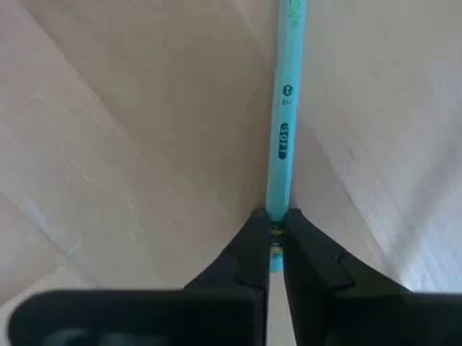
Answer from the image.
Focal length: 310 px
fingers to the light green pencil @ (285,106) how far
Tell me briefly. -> The fingertips are 4.4 cm from the light green pencil @ (285,106).
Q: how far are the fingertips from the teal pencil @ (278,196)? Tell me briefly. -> That's about 1.8 cm.
